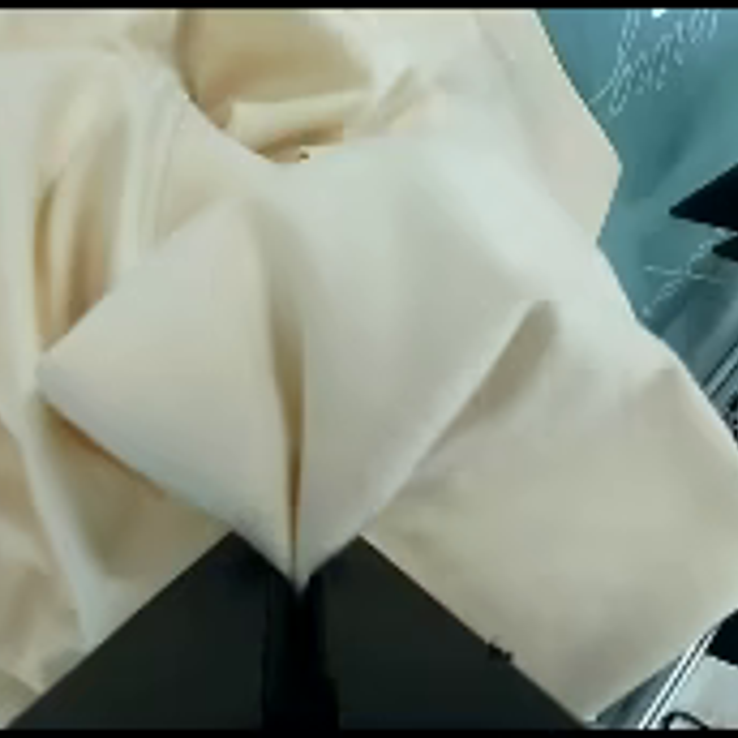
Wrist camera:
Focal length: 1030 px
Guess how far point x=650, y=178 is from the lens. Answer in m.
~0.446 meters
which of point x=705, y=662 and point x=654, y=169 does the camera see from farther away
Point x=705, y=662
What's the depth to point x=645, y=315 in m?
~0.469 meters
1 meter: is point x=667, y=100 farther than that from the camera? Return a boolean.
False
